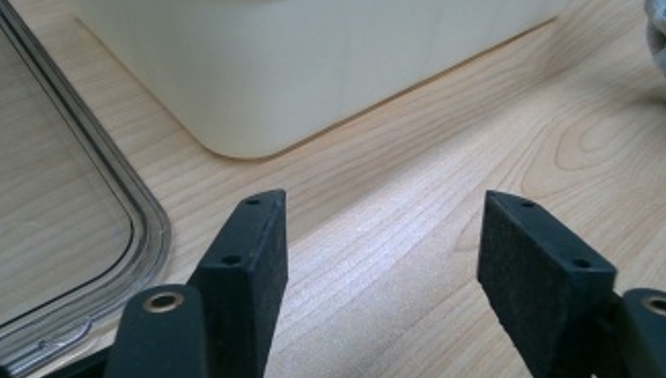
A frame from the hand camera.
- deeper of pixel [374, 152] and pixel [452, 354]: pixel [374, 152]
- pixel [552, 344] to pixel [452, 354] straight line: 70 mm
- pixel [170, 211] z distance from camera: 169 mm
- farther-by pixel [611, 170] vs pixel [552, 344]: 131 mm
- pixel [444, 297] to pixel [374, 152] dist: 76 mm
- pixel [444, 297] depth (from camera): 150 mm
